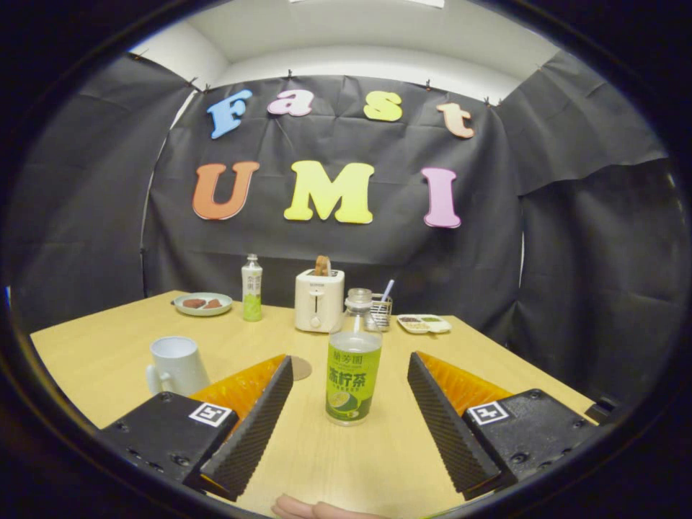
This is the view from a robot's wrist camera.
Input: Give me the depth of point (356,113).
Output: 91 cm
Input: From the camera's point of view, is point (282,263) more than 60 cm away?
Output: yep
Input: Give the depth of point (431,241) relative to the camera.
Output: 89 cm
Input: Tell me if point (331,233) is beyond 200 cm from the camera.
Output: nope
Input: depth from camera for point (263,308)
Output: 81 cm
